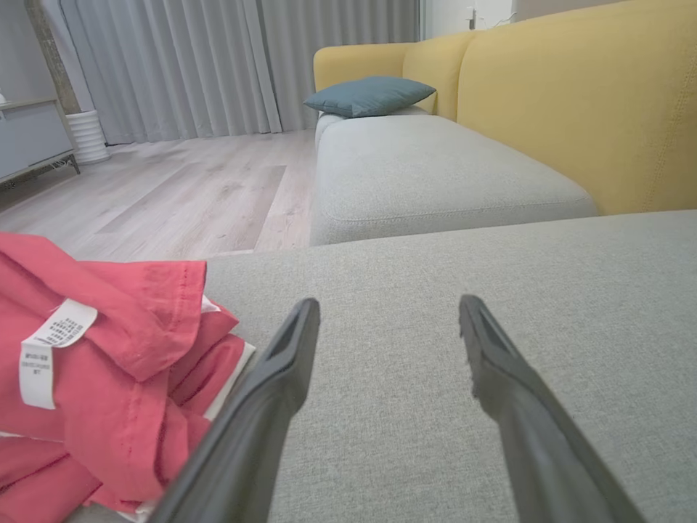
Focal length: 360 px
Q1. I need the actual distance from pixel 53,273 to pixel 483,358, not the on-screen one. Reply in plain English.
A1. Around 25.6 centimeters, point to point.

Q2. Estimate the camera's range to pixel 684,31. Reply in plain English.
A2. Its depth is about 49.8 centimeters.

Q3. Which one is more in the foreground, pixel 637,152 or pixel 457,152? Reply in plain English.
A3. Pixel 637,152 is the nearer one.

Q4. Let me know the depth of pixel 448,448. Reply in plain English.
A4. About 19.8 centimeters.

